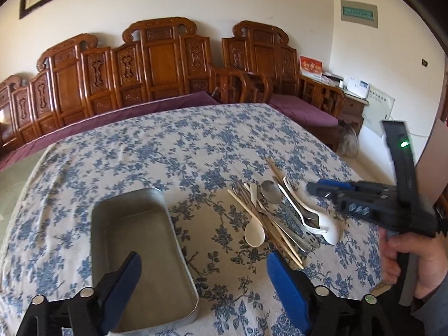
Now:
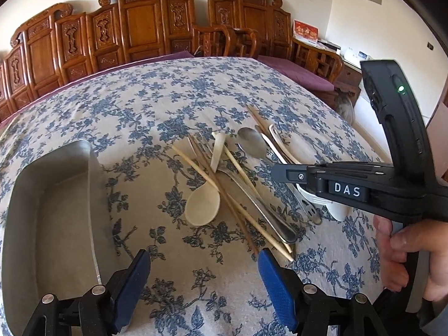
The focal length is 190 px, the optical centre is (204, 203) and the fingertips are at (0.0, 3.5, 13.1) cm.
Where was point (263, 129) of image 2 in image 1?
[278, 179]
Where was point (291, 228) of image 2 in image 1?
[301, 248]
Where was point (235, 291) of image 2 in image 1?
[265, 290]
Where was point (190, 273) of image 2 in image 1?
[236, 279]
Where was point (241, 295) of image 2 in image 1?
[268, 292]
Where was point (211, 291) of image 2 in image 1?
[250, 290]
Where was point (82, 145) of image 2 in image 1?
[153, 192]
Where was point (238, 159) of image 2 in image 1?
[262, 205]
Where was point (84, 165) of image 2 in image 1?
[149, 206]
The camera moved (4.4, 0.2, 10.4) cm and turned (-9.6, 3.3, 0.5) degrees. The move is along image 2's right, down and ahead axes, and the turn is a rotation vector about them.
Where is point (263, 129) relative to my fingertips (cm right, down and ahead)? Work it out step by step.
In image 1: (278, 179)
Lens distortion: too large to triangulate
Estimated depth ≈ 28.0 cm
Right of the camera ≈ 9.4 cm
Down from the camera ≈ -11.9 cm
From the fingertips = (right, down, depth) - fingertips = (9.4, -11.9, 28.0) - (0.0, 3.5, 13.1) = (9.4, -15.4, 14.9) cm
Would the fingertips close on that exact spot? no
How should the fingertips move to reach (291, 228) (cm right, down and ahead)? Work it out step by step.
In image 1: (301, 248)
Lens distortion: too large to triangulate
Estimated depth ≈ 18.6 cm
Right of the camera ≈ 9.1 cm
Down from the camera ≈ 2.7 cm
From the fingertips = (right, down, depth) - fingertips = (9.1, 2.7, 18.6) - (0.0, 3.5, 13.1) = (9.1, -0.8, 5.5) cm
Would the fingertips close on that exact spot? no
